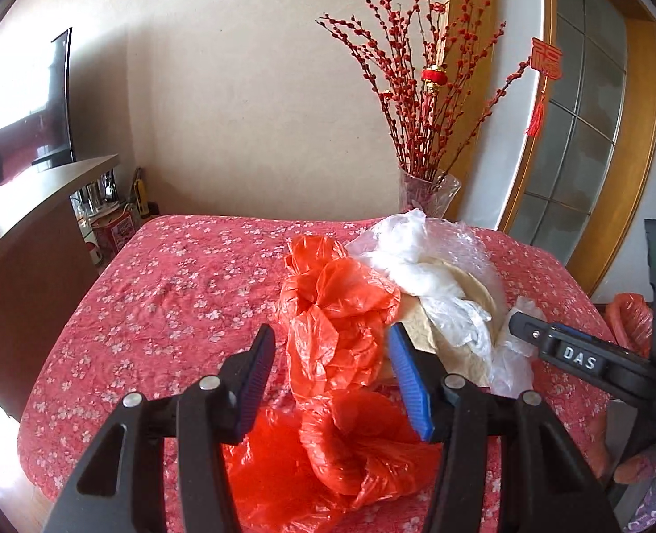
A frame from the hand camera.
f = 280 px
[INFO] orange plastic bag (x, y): <339, 329>
